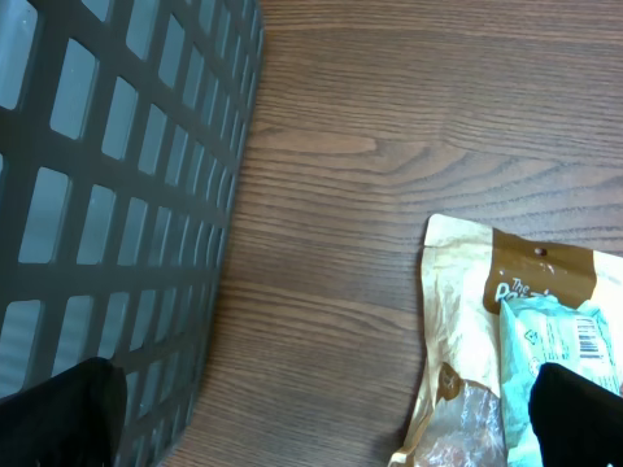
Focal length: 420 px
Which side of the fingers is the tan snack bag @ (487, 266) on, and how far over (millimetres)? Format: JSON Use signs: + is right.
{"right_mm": 109}
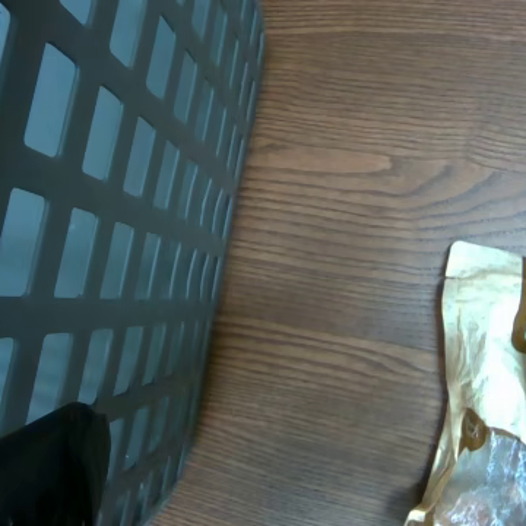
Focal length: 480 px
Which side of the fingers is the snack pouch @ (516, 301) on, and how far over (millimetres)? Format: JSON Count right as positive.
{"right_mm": 109}
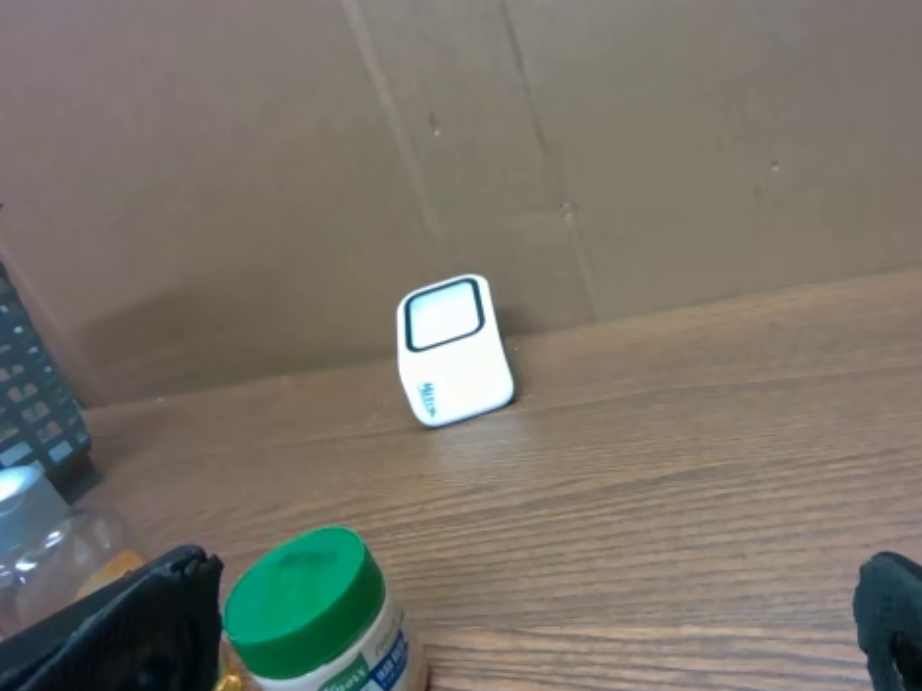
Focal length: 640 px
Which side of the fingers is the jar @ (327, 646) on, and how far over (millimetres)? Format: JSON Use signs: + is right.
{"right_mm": -93}
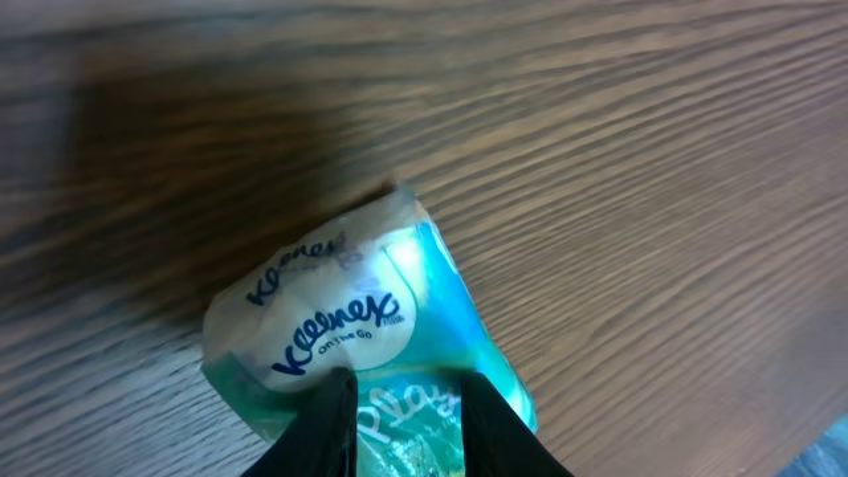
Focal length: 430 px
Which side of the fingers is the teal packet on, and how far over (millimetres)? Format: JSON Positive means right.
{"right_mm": -13}
